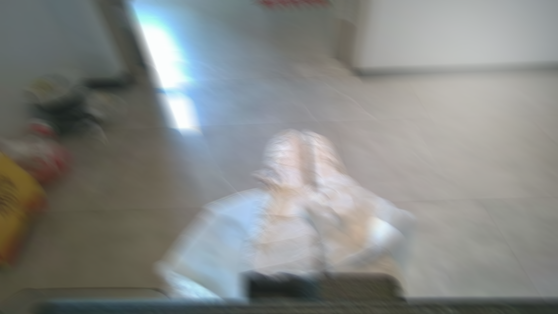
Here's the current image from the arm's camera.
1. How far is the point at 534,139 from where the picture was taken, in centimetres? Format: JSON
{"result_cm": 107.6}
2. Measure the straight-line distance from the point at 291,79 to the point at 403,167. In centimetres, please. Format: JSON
{"result_cm": 73.6}
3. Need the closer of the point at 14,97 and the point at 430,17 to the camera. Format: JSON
{"result": "point at 14,97"}
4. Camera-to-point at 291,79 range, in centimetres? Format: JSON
{"result_cm": 145.5}
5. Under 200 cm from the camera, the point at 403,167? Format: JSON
{"result": true}
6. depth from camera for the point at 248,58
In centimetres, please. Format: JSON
{"result_cm": 165.0}
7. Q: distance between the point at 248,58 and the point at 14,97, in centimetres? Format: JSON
{"result_cm": 106.7}
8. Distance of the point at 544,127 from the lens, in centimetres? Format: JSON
{"result_cm": 112.4}
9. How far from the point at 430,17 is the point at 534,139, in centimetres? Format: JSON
{"result_cm": 65.7}
